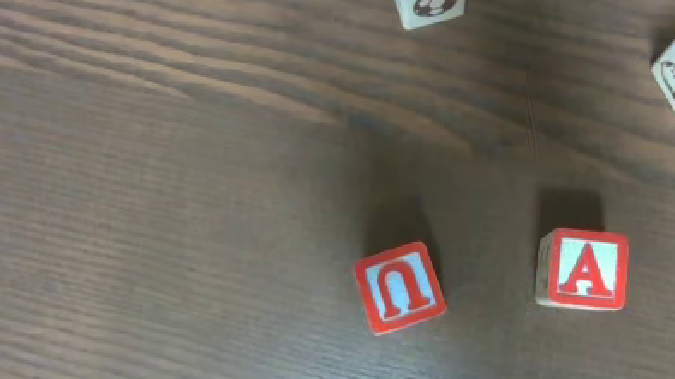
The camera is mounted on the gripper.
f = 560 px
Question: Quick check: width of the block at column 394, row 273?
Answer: around 0.030 m

